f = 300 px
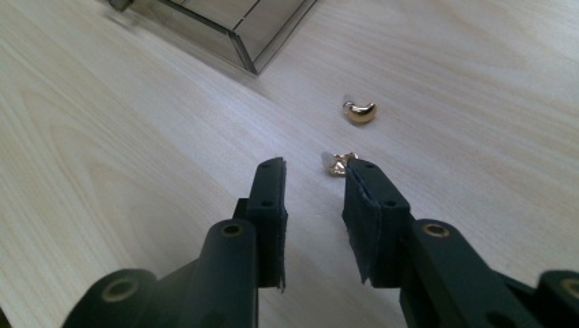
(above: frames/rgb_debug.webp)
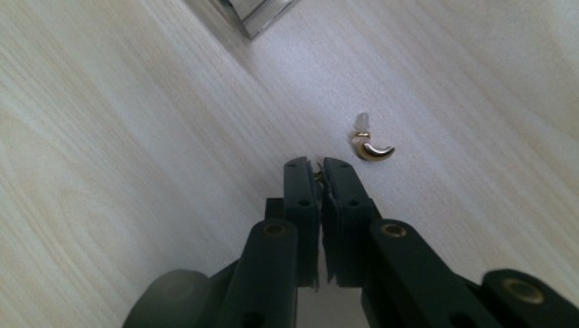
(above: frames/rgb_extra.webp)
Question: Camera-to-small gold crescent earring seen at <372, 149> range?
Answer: approximately 4.2 inches

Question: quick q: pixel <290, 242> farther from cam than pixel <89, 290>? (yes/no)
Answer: no

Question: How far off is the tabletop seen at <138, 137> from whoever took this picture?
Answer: approximately 4.4 inches

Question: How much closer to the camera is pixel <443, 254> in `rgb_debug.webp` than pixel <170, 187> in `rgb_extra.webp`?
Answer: 2.1 inches

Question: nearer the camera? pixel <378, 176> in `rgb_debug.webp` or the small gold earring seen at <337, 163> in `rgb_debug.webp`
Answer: pixel <378, 176> in `rgb_debug.webp`

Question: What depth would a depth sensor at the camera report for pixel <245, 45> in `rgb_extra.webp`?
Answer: approximately 4.3 inches

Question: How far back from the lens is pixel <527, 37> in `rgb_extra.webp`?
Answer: approximately 4.1 inches

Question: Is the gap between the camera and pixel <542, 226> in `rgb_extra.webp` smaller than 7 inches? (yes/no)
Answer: yes

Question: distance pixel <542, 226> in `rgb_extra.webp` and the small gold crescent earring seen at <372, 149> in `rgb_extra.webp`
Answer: approximately 2.8 inches

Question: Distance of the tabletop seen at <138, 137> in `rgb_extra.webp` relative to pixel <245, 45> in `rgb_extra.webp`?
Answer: approximately 2.1 inches

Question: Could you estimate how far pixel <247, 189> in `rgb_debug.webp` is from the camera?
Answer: approximately 5.5 inches

